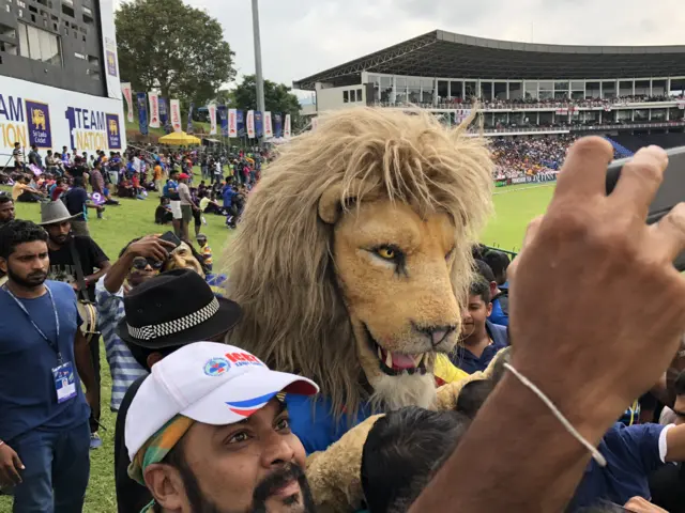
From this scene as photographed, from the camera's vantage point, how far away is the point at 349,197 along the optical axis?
1743 mm

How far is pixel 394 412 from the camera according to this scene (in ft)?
4.68

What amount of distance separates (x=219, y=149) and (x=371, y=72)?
61.4 ft

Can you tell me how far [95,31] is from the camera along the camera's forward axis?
74.0ft

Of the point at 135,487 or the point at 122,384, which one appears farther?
the point at 122,384

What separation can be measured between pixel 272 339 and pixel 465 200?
80 cm

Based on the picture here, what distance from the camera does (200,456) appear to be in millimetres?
1190

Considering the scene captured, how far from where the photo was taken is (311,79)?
4984 cm

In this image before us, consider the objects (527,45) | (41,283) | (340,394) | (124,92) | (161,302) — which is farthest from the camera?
(527,45)

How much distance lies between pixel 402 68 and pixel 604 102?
20.5 m

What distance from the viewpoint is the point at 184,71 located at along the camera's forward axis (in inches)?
1567

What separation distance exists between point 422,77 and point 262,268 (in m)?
53.2

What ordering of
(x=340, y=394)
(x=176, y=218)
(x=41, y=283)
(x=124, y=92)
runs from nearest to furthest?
(x=340, y=394)
(x=41, y=283)
(x=176, y=218)
(x=124, y=92)

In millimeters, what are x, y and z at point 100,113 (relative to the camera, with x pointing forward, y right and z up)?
(22234, -9754, 5749)

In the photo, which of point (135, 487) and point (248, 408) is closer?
point (248, 408)

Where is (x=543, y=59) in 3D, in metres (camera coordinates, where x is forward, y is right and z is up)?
(48.94, 17.77, 17.49)

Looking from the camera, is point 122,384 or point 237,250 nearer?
point 237,250

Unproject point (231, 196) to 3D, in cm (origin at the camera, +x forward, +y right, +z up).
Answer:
(1506, -302, 165)

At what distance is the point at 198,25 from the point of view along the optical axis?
38.5 m

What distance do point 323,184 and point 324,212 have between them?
0.31 ft

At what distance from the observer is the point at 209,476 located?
1.17 metres

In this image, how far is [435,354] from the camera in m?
1.85

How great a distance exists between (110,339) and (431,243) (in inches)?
89.9
